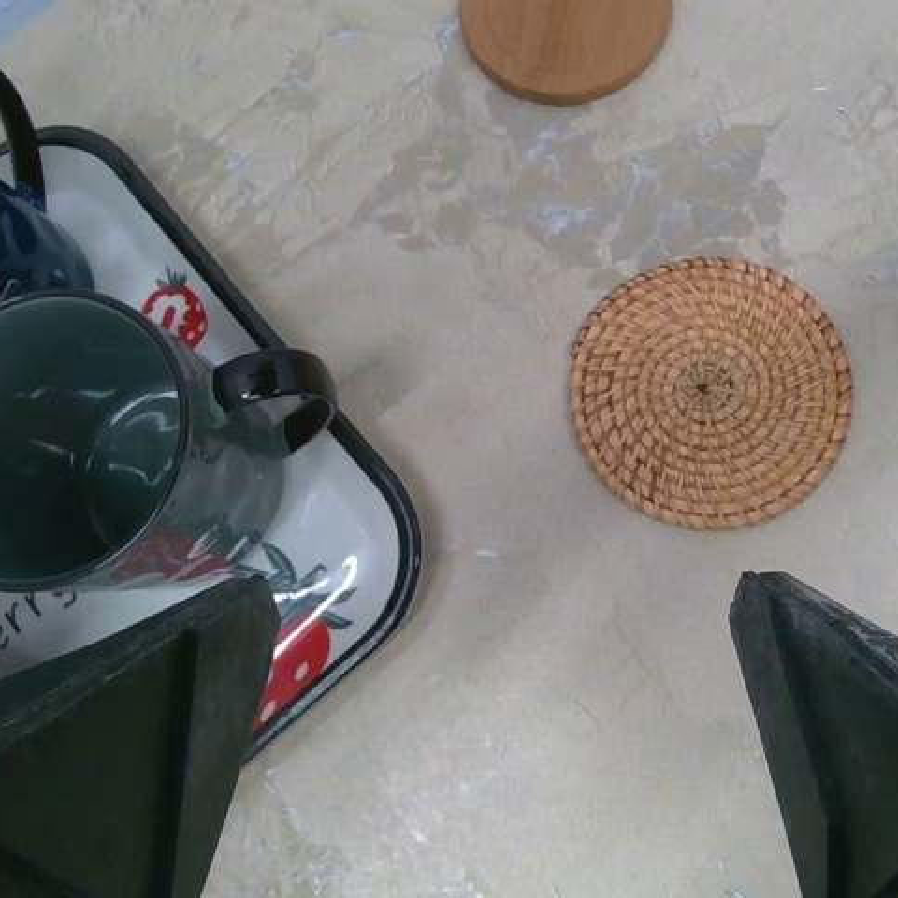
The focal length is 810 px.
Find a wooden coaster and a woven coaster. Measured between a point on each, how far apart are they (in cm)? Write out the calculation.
Wooden coaster: pixel (562, 51), depth ≈ 33.7 cm
Woven coaster: pixel (709, 373), depth ≈ 30.9 cm
Difference across the image ≈ 14.9 cm
Depth difference = 33.7 - 30.9 = 2.8 cm
Total distance = sqrt(difference across the image^2 + depth difference^2) = sqrt(14.9^2 + 2.8^2) = 15.2 cm
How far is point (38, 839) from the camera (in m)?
0.081
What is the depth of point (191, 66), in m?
0.354
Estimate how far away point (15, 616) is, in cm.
31.1
